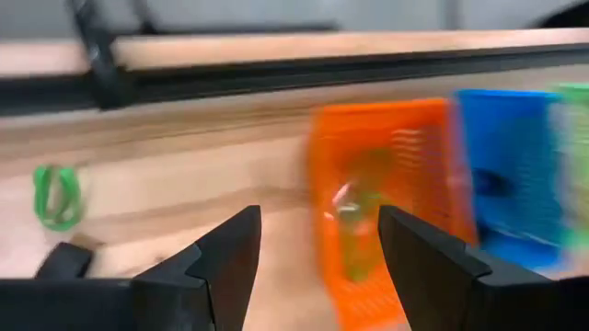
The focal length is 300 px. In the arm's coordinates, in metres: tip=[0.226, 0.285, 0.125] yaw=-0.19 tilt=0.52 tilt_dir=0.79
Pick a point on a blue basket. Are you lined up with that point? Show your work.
Blue basket: pixel (510, 134)
Where the gripper would land: (258, 204)
Offset right in the image ≈ 0.246 m
Offset up in the image ≈ 0.065 m
Image right, in the arm's axes = (cos(yaw), sin(yaw)) = (cos(-0.19), sin(-0.19)) = (0.982, -0.189)
Image up, in the arm's axes = (-sin(yaw), cos(yaw)) = (0.189, 0.982)
Move = offset right × image right + offset up × image up = 0.246 × (0.982, -0.189) + 0.065 × (0.189, 0.982) = (0.254, 0.017) m
New position = tip + move = (0.226, 0.285) + (0.254, 0.017) = (0.480, 0.302) m
Length of the move = √(0.254² + 0.017²) = 0.255 m
Lined up (within 0.02 m)? 0.255 ≥ 0.02, so no
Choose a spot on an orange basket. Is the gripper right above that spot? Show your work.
Orange basket: pixel (406, 128)
Where the gripper would land: (258, 204)
Offset right in the image ≈ 0.127 m
Offset up in the image ≈ 0.064 m
Image right, in the arm's axes = (cos(yaw), sin(yaw)) = (cos(-0.19), sin(-0.19)) = (0.982, -0.189)
Image up, in the arm's axes = (-sin(yaw), cos(yaw)) = (0.189, 0.982)
Move = offset right × image right + offset up × image up = 0.127 × (0.982, -0.189) + 0.064 × (0.189, 0.982) = (0.137, 0.039) m
New position = tip + move = (0.226, 0.285) + (0.137, 0.039) = (0.363, 0.324) m
Length of the move = √(0.137² + 0.039²) = 0.142 m
Lined up (within 0.02 m)? 0.142 ≥ 0.02, so no
